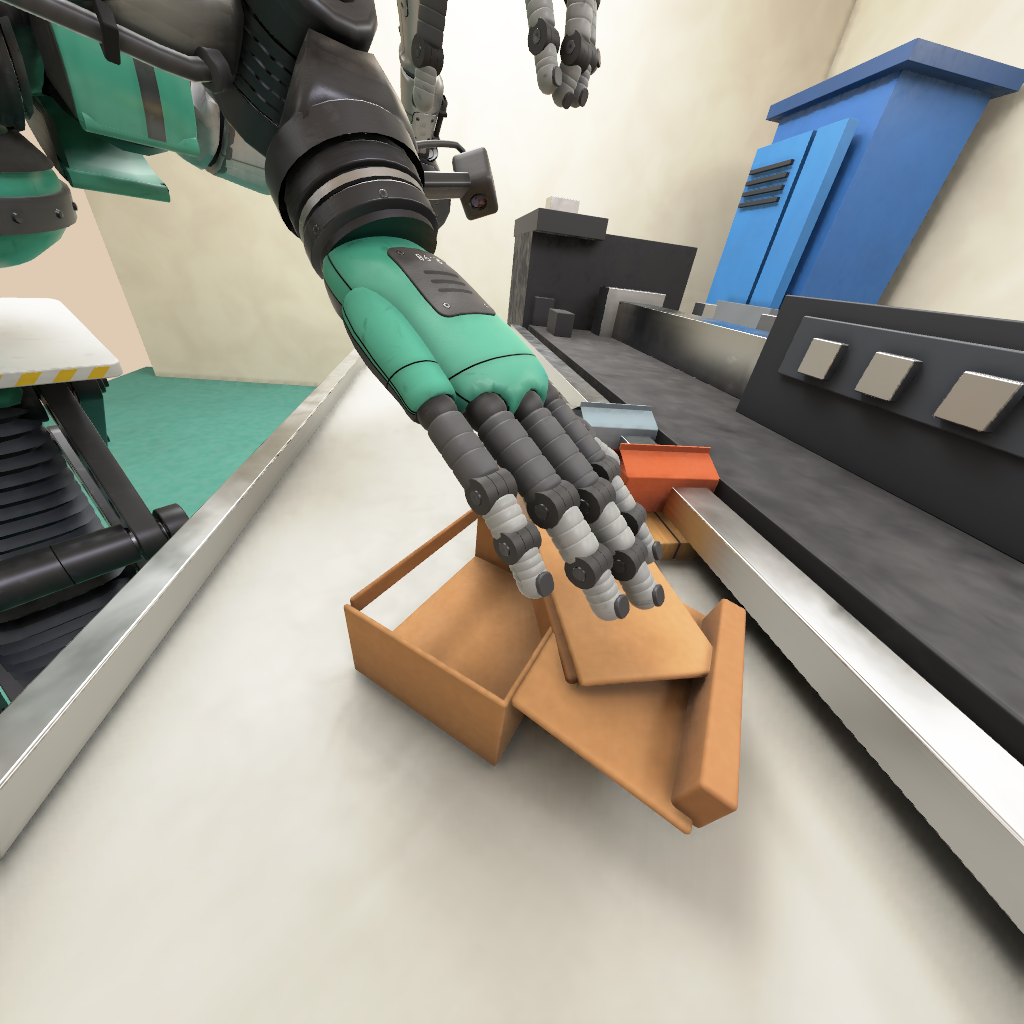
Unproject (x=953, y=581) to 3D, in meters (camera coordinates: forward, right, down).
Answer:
(0.269, 0.313, 0.049)

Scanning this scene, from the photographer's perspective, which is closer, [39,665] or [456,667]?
[456,667]

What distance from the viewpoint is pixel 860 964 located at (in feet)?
0.487

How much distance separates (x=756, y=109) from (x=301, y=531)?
3.933m

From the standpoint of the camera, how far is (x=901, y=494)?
0.378 metres

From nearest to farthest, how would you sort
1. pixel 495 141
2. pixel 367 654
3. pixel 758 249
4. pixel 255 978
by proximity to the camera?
1. pixel 255 978
2. pixel 367 654
3. pixel 758 249
4. pixel 495 141

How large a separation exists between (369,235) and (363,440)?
37.0 centimetres

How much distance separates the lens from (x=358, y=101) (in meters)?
0.141

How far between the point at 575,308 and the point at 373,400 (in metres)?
0.859

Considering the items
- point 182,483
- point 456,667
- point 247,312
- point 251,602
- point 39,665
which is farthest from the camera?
point 247,312

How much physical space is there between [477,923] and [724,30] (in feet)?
13.096

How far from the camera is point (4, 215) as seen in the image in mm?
287

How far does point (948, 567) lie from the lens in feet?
0.931

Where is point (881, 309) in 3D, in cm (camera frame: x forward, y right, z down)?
(39.7, 38.6, -21.1)

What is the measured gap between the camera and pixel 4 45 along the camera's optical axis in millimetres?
258

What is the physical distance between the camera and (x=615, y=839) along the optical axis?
173 millimetres

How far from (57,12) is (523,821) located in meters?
0.334

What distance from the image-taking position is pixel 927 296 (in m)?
1.973

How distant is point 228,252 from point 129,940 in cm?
352.9

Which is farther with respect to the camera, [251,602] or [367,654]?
[251,602]

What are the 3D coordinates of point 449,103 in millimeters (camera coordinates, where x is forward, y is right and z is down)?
(2312, -380, -2483)

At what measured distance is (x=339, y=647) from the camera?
240 millimetres

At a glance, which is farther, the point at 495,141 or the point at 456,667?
the point at 495,141
